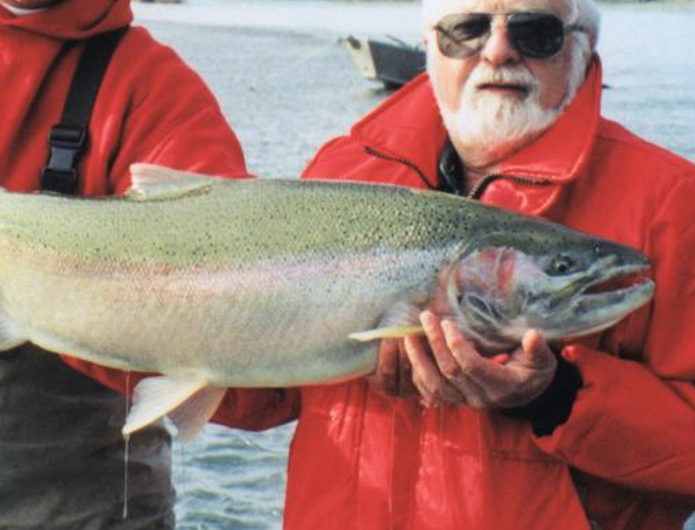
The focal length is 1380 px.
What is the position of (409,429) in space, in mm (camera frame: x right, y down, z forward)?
(140, 374, 3173)

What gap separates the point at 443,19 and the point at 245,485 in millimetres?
4943

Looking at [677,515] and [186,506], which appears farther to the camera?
[186,506]

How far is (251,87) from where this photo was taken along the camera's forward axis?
3173cm

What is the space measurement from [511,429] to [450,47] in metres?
1.00

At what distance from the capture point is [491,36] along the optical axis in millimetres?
3410

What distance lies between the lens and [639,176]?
3208 mm

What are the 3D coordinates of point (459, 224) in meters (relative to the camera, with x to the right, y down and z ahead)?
(0.25, -0.09, 3.14)

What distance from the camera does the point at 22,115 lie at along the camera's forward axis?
356cm

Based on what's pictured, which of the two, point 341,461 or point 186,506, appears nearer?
point 341,461

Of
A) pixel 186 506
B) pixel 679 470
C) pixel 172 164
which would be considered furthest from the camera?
pixel 186 506

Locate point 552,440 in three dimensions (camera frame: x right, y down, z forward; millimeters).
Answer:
(432, 370, 2967)

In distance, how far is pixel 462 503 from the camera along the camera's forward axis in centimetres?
310

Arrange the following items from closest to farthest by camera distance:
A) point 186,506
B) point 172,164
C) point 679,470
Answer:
point 679,470
point 172,164
point 186,506

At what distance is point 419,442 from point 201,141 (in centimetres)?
102

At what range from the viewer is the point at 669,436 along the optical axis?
2955 mm

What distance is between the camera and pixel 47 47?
362cm

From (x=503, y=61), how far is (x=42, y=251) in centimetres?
123

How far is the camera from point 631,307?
2.99 meters

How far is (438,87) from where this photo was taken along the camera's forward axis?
3.51m

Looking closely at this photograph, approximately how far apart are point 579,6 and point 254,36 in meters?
51.4

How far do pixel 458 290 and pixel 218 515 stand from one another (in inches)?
187

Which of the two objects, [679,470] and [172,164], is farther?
[172,164]
